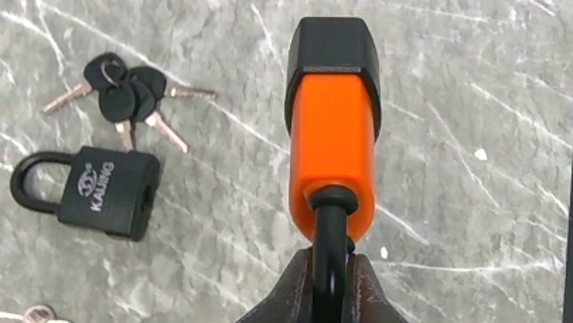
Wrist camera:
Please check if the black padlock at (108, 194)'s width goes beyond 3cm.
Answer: Yes
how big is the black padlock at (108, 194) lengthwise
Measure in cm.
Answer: 9.0cm
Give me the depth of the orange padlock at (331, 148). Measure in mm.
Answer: 116mm
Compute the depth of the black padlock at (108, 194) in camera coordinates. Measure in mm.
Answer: 344mm
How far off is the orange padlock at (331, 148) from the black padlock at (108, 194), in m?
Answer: 0.273m
